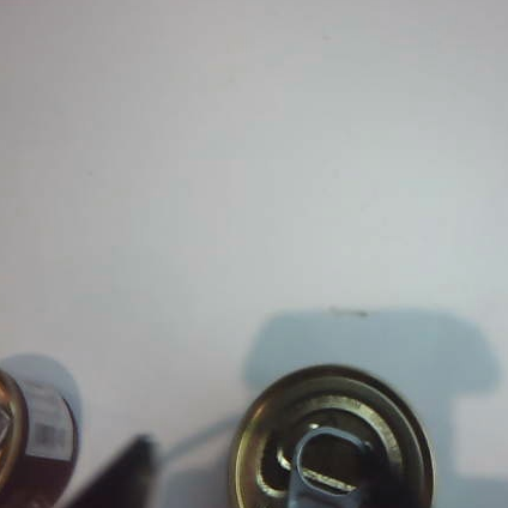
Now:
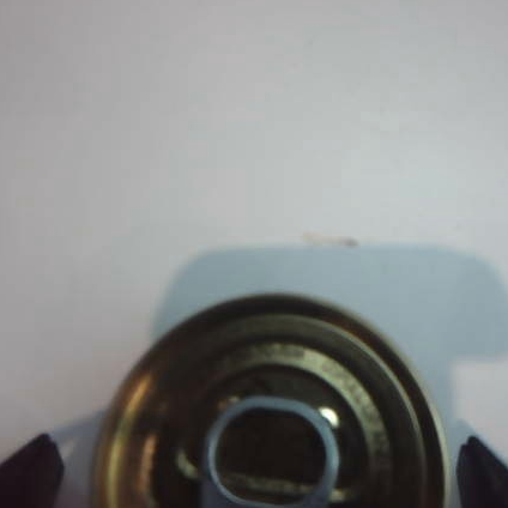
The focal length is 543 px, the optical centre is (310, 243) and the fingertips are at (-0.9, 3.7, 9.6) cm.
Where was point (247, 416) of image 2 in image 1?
[321, 437]
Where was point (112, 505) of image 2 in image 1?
[238, 476]
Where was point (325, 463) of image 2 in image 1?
[363, 474]
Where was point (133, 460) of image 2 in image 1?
[252, 450]
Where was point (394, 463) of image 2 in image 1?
[405, 476]
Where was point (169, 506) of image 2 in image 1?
[270, 482]
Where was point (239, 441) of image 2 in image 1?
[314, 451]
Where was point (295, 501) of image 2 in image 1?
[343, 493]
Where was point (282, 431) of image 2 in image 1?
[340, 449]
